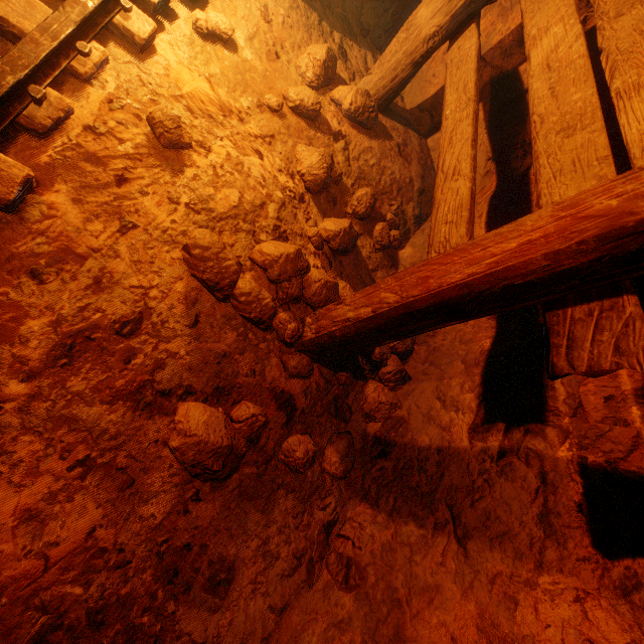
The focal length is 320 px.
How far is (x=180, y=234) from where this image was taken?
1.65 m

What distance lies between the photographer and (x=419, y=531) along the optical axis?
61.1 inches

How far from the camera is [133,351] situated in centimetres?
147

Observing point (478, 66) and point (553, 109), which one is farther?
point (478, 66)

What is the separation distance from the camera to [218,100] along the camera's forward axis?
2.16 m

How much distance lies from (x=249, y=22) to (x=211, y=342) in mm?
2615

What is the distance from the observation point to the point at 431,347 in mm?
2525

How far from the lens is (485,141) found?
2.82 meters

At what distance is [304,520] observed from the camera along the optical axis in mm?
1740

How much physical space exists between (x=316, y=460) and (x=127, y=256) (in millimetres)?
1511

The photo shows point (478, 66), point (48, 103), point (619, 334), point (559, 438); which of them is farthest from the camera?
point (478, 66)

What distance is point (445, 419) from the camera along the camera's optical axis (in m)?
1.86

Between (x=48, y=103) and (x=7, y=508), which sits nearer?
(x=7, y=508)

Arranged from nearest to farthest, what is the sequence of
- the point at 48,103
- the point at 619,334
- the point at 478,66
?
1. the point at 619,334
2. the point at 48,103
3. the point at 478,66

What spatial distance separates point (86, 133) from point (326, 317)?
1506 millimetres

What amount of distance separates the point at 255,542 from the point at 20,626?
87cm

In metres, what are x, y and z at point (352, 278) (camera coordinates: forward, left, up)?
(2.56, -0.24, 0.35)

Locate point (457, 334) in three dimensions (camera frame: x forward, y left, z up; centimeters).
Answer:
(238, -100, -9)

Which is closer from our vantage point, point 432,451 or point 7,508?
point 7,508

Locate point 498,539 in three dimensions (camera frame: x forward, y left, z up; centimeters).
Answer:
(133, -73, -90)

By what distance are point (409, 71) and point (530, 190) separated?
157 centimetres

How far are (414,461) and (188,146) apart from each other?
2190 mm

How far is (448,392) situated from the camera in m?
1.97
